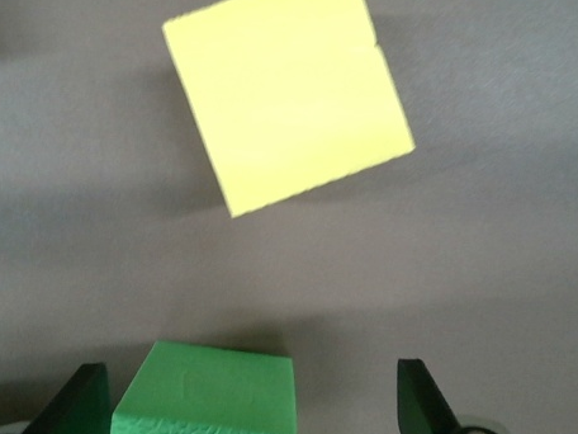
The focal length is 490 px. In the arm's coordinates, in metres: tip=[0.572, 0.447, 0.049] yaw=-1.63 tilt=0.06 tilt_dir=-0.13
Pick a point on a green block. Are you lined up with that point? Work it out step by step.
Green block: pixel (204, 418)
Where the gripper would land: (259, 323)
Offset right in the image ~ -0.016 m
Offset up in the image ~ -0.014 m
Image right, in the arm's axes = (cos(yaw), sin(yaw)) = (cos(-1.63), sin(-1.63)) = (-0.059, -0.998)
Image up, in the arm's axes = (-sin(yaw), cos(yaw)) = (0.998, -0.059)
Move = offset right * image right + offset up * image up = -0.016 * (-0.059, -0.998) + (-0.014) * (0.998, -0.059) = (-0.013, 0.017) m
Target = tip + move = (0.572, 0.447) + (-0.013, 0.017) = (0.559, 0.464) m
Distance to move = sqrt((-0.013)**2 + 0.017**2) = 0.021 m
Lined up (within 0.02 m)? 0.021 >= 0.02, so no
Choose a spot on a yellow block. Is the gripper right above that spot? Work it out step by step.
Yellow block: pixel (284, 71)
Where the gripper would land: (259, 323)
Offset right in the image ~ 0.011 m
Offset up in the image ~ 0.096 m
Image right, in the arm's axes = (cos(yaw), sin(yaw)) = (cos(-1.63), sin(-1.63)) = (-0.059, -0.998)
Image up, in the arm's axes = (-sin(yaw), cos(yaw)) = (0.998, -0.059)
Move = offset right * image right + offset up * image up = 0.011 * (-0.059, -0.998) + 0.096 * (0.998, -0.059) = (0.095, -0.017) m
Target = tip + move = (0.572, 0.447) + (0.095, -0.017) = (0.667, 0.430) m
Distance to move = sqrt(0.095**2 + (-0.017)**2) = 0.097 m
Lined up (within 0.02 m)? 0.097 >= 0.02, so no
